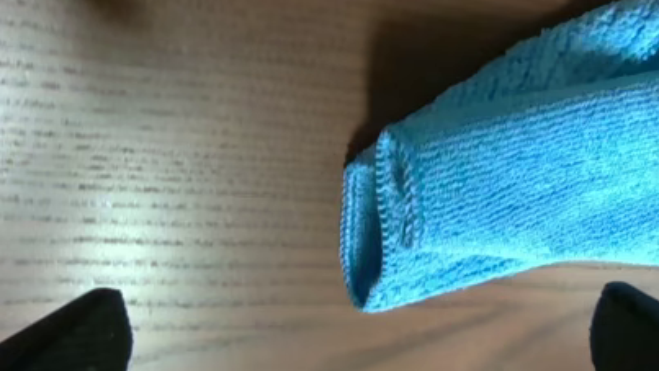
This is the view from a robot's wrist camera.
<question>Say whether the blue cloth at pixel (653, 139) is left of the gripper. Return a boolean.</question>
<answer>False</answer>
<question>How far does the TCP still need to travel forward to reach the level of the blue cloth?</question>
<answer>6.7 cm</answer>
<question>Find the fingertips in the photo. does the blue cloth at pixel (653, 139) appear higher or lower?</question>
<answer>Higher</answer>
